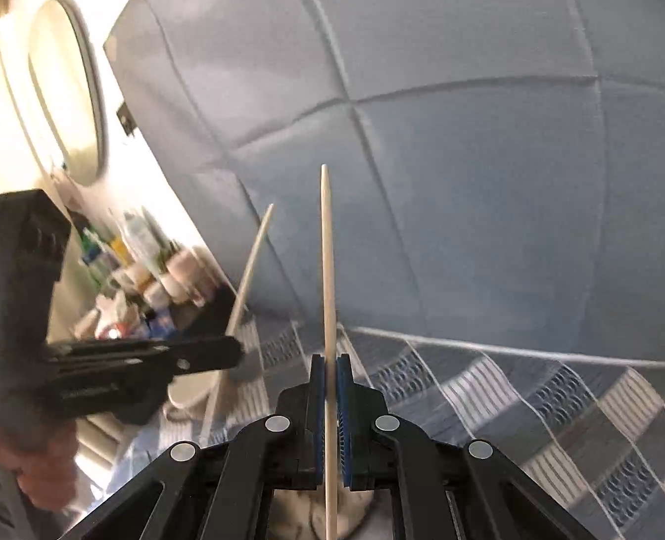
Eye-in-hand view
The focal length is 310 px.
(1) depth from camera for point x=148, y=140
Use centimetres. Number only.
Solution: 41.4
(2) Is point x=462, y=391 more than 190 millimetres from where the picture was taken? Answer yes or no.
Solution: Yes
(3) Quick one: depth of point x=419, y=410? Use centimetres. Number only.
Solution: 32.4
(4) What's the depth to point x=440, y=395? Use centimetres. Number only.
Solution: 33.0
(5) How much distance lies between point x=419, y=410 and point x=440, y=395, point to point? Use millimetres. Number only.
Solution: 31
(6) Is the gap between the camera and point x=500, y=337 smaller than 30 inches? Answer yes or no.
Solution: Yes
